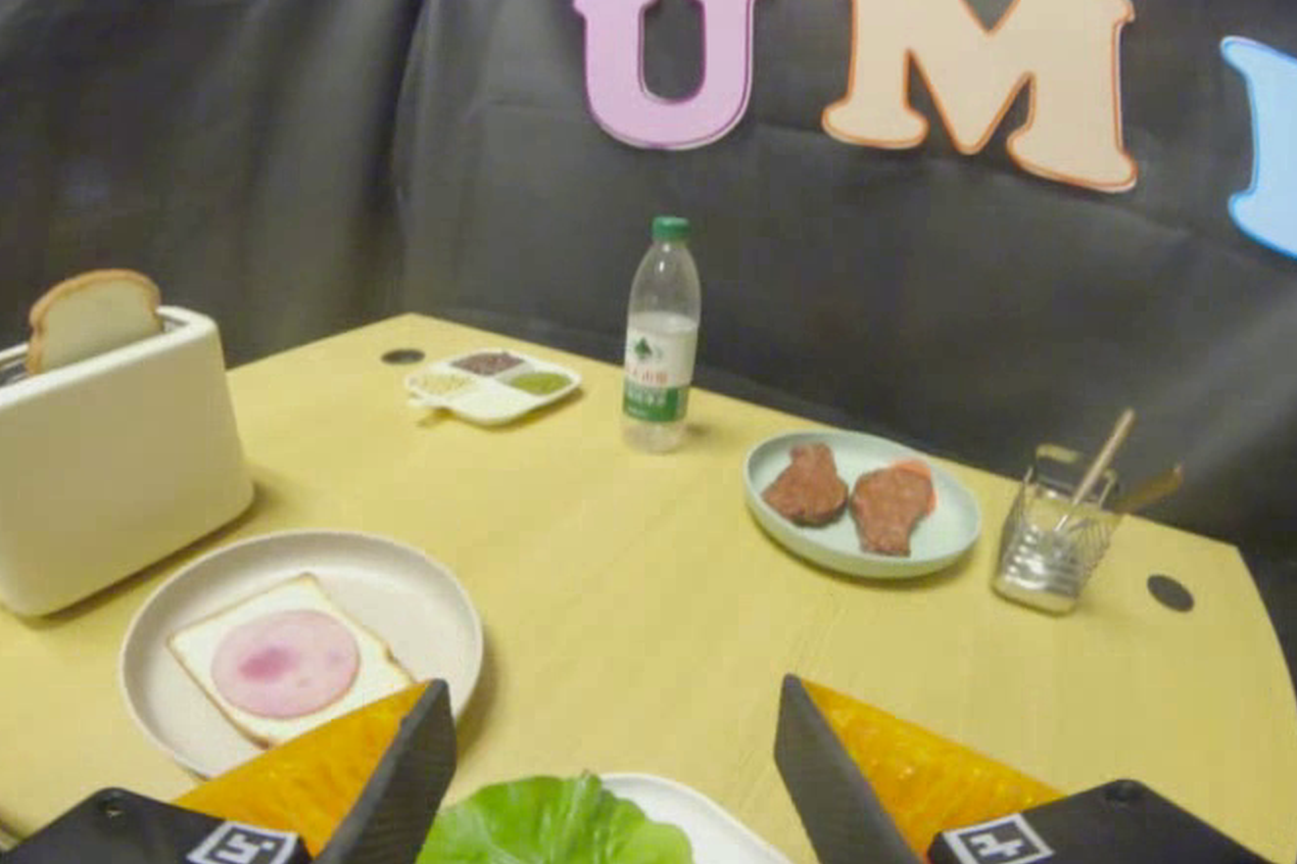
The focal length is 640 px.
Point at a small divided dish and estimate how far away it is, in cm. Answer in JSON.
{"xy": [492, 386], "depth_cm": 66.0}
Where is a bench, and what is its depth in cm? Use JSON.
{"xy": [633, 598], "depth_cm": 41.6}
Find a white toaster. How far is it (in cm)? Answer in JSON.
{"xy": [85, 471], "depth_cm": 28.3}
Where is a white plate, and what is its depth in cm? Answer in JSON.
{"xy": [418, 598], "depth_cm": 36.8}
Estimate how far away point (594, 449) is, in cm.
59.0
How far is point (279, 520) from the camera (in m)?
0.44
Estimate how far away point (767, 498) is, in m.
0.50
